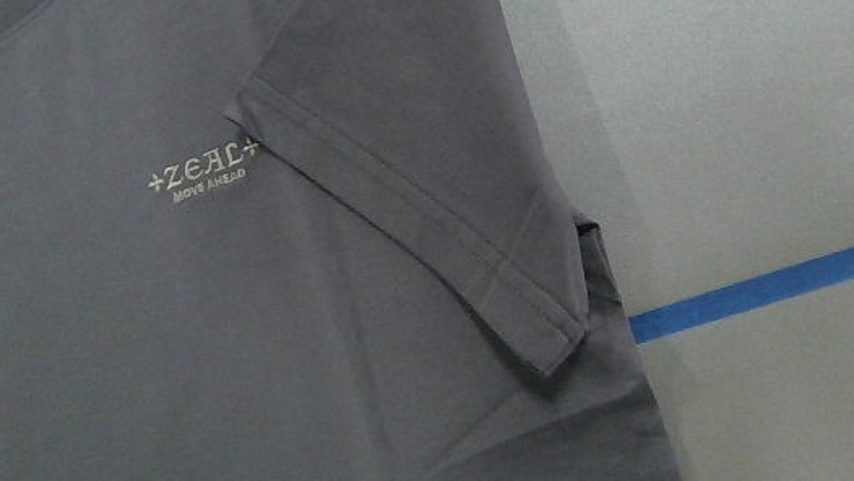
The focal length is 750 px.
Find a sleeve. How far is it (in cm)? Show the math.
Pixel: (383, 90)
Edges: (267, 148), (516, 63)
Size in the image = sqrt((516 - 267)^2 + (148 - 63)^2) = 263 px
Actual size: about 10.9 cm
Distance = focal length * actual size / size in the image = 750 * 10.9 / 263 = 31.1 cm
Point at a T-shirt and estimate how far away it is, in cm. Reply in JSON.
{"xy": [276, 299], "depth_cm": 30.3}
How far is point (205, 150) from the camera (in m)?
0.321
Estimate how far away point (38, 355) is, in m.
0.329
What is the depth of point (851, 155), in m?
0.257
